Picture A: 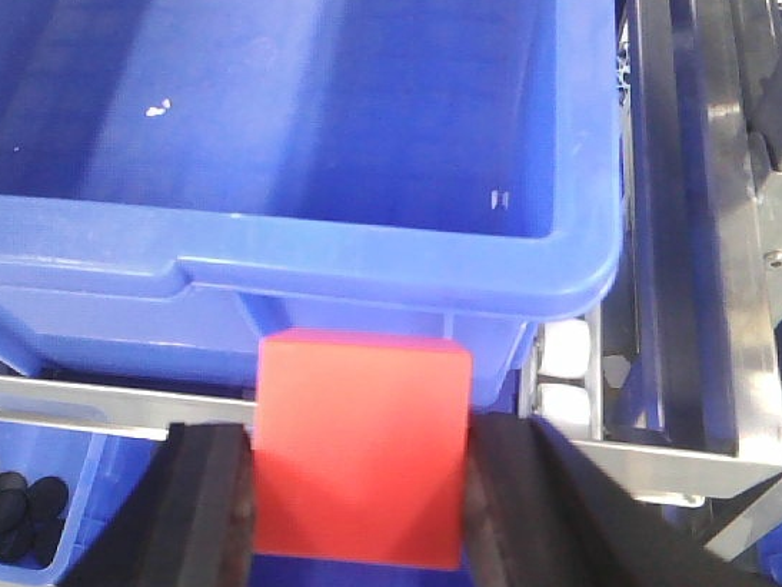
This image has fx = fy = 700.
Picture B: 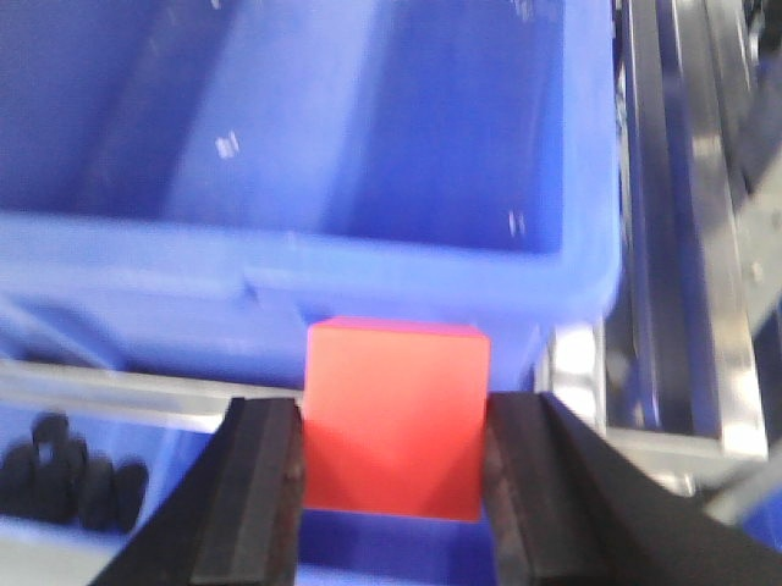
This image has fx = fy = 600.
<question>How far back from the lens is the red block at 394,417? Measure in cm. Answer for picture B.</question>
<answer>Somewhere near 10.9 cm.</answer>
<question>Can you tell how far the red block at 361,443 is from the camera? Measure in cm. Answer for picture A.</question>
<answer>Around 10.8 cm.</answer>
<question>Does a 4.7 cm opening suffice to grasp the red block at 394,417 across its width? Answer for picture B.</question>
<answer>Yep</answer>
